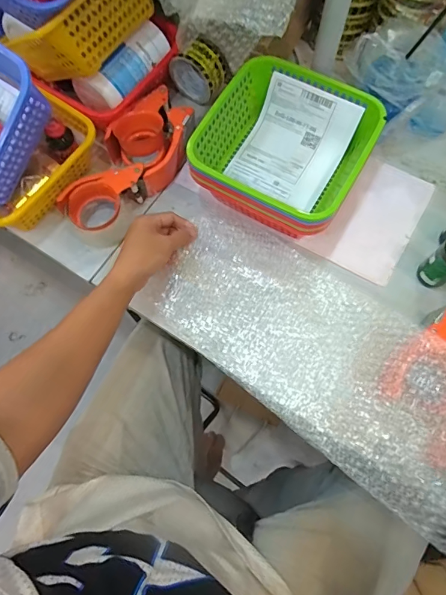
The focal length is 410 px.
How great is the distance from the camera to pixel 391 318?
534mm

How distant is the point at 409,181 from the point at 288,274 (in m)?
0.274

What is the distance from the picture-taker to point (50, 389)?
43.1cm

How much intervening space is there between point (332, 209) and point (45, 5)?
45.3cm

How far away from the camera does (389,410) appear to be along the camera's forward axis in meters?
0.502

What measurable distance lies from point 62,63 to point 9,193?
0.685 feet

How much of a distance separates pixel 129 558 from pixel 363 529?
341 millimetres

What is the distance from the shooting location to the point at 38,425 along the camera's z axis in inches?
16.42

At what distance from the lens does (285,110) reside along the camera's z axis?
2.096ft

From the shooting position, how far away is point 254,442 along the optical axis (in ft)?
4.052

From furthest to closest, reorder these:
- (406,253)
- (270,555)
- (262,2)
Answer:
(406,253) > (270,555) > (262,2)

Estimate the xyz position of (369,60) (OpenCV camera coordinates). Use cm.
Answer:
(21.1, -34.1, 58.7)

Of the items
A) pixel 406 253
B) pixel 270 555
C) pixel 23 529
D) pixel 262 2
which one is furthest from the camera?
pixel 406 253

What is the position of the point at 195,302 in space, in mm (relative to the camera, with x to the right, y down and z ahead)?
(-41, 7, 596)

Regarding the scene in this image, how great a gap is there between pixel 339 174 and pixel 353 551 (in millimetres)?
522

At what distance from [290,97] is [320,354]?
1.287 feet

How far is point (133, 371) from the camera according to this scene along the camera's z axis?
2.091ft

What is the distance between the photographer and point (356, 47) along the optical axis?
22.88 inches

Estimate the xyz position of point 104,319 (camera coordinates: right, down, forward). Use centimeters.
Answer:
(-14.0, 2.6, 48.3)

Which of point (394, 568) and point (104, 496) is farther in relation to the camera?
point (394, 568)

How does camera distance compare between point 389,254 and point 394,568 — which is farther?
point 389,254

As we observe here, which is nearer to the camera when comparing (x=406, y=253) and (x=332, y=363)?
(x=332, y=363)

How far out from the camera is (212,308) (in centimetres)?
59.3
